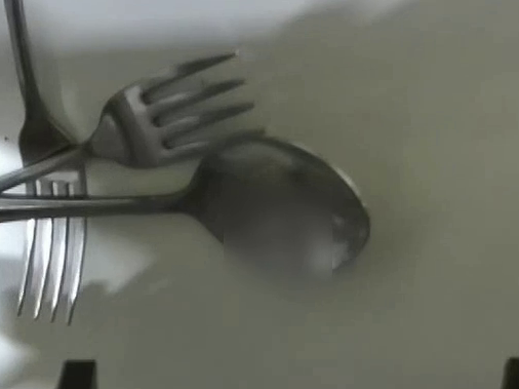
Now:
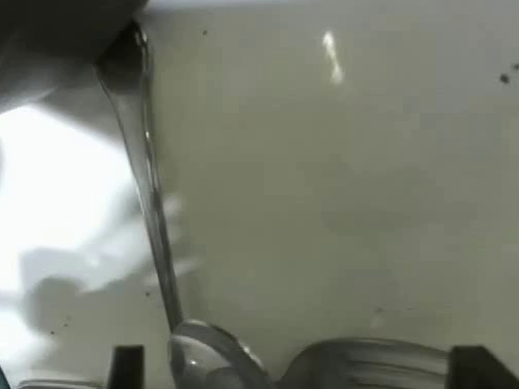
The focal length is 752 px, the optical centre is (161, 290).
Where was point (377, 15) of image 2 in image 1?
out of view
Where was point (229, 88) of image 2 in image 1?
out of view
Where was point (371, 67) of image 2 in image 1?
out of view
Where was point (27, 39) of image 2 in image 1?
out of view
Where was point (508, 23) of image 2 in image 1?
out of view
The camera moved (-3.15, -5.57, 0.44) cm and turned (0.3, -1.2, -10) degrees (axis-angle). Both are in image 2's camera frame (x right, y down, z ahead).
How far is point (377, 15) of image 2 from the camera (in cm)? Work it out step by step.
In image 1: out of view, so can't triangulate
Depth by eye: about 17.2 cm
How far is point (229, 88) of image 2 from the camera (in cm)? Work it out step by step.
In image 1: out of view, so can't triangulate
Depth by eye: about 19.9 cm
